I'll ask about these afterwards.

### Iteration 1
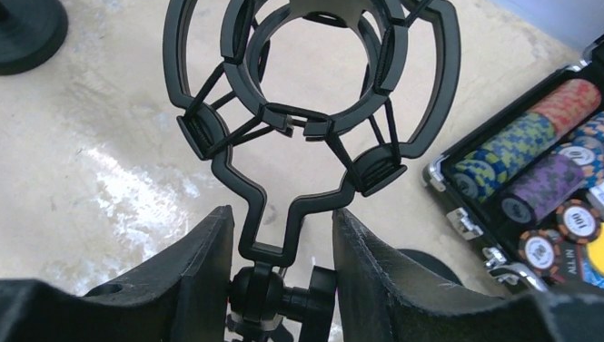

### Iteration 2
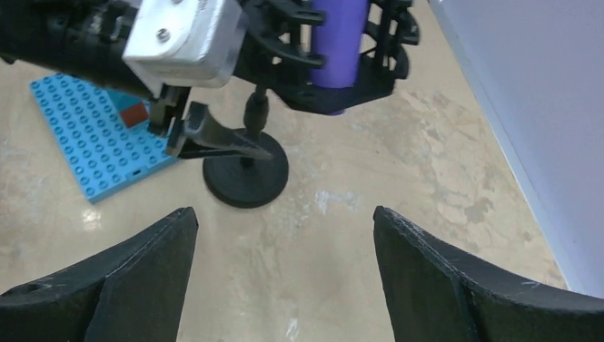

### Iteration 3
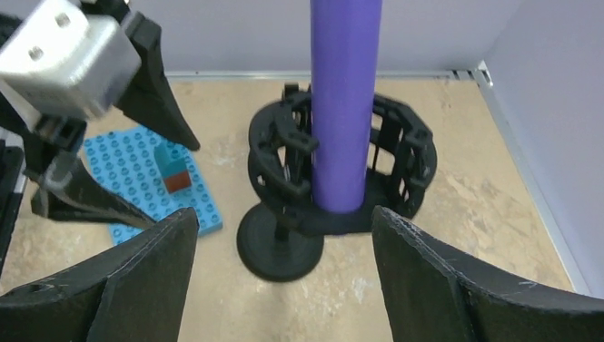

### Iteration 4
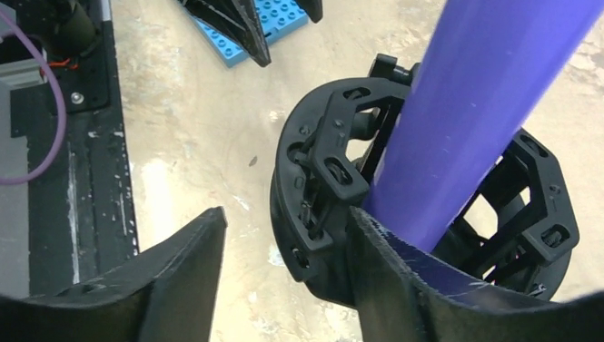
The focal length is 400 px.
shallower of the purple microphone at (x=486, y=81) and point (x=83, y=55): the purple microphone at (x=486, y=81)
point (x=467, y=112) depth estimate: 110 millimeters
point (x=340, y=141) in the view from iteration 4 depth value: 149 millimeters
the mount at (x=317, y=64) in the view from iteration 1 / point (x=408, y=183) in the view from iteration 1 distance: 155 millimeters
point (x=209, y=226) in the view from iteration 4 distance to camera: 126 millimeters
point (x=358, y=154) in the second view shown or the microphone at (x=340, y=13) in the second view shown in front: the microphone at (x=340, y=13) in the second view shown
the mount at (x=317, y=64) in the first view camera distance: 416 millimeters
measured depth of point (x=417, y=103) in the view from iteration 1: 414 millimeters
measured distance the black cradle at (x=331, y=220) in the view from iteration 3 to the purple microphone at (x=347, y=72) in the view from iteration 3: 82 millimeters
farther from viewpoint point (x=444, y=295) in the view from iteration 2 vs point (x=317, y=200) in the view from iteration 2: point (x=317, y=200) in the view from iteration 2
